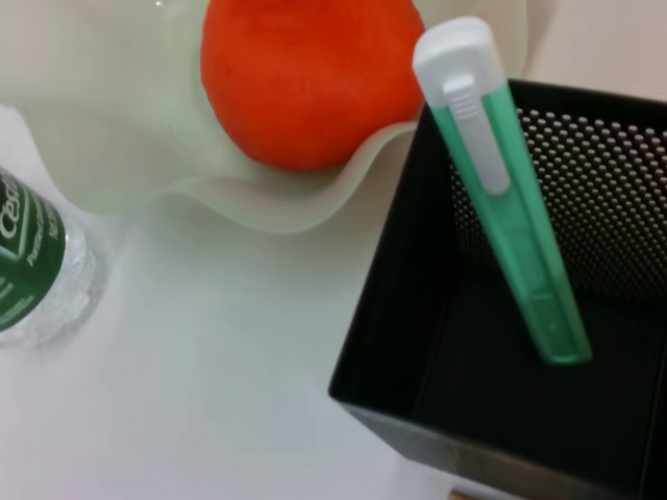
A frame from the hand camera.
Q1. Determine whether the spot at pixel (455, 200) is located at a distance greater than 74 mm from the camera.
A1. yes

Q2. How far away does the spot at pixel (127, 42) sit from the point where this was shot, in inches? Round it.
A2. It's roughly 11 in from the lens.

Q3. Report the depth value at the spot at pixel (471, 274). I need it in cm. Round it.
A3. Roughly 22 cm.

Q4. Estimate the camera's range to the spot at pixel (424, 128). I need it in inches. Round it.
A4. The depth is 6 in.

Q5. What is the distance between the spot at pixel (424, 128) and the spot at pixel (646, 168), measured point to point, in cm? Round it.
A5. I get 5 cm.

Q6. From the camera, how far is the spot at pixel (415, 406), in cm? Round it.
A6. Around 21 cm.

